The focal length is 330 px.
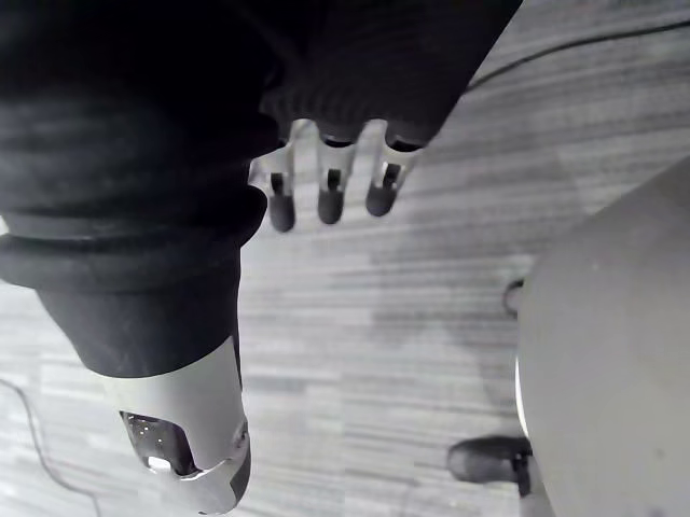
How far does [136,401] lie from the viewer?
119 millimetres

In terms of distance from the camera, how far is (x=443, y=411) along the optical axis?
538 mm

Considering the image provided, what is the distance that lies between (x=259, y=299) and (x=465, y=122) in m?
0.50

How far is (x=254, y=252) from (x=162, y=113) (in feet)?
2.10

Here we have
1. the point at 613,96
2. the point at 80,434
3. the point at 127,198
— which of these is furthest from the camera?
the point at 80,434

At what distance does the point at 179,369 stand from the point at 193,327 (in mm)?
18

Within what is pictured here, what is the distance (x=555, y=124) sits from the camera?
502 mm

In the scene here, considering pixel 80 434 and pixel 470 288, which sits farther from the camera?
pixel 80 434

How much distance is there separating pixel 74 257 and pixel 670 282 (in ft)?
0.66

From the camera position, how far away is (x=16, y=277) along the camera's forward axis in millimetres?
58

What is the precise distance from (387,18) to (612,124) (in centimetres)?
56.5

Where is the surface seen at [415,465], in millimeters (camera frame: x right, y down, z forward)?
(134, 330, 548)

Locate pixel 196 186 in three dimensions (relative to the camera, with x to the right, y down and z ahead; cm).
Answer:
(-2.6, -1.6, 6.2)

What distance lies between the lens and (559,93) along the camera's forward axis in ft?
1.65

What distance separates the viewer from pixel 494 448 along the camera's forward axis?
0.51 m

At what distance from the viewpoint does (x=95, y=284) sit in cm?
6.5

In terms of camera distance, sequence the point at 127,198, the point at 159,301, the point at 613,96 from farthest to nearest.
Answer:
the point at 613,96 > the point at 159,301 > the point at 127,198

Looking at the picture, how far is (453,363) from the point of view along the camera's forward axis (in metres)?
0.54

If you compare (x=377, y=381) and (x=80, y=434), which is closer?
(x=377, y=381)

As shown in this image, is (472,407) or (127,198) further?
(472,407)

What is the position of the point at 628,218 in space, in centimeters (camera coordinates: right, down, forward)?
(15.5, -2.8, 17.2)

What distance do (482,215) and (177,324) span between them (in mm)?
527

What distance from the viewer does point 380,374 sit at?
0.58 meters
